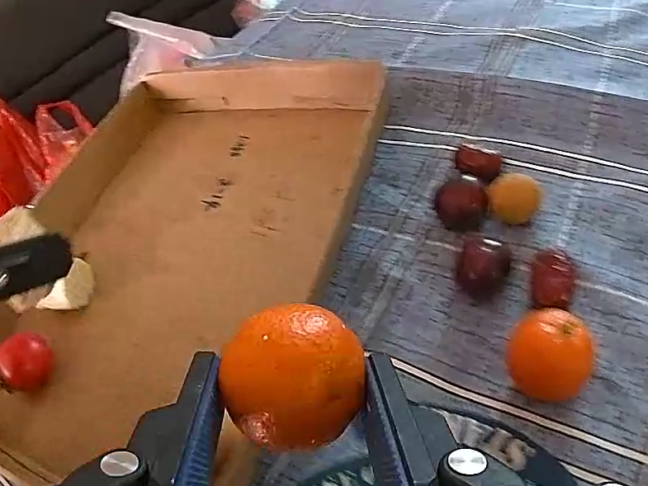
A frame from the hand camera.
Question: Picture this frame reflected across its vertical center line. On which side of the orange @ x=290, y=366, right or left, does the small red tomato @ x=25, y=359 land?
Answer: right

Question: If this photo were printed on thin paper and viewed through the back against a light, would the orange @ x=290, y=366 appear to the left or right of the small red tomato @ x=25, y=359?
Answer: left

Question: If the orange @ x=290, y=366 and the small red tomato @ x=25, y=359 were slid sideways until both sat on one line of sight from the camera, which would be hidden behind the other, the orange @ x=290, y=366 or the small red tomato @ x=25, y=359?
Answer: the small red tomato

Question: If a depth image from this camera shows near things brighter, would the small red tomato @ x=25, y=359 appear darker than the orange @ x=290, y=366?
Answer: yes

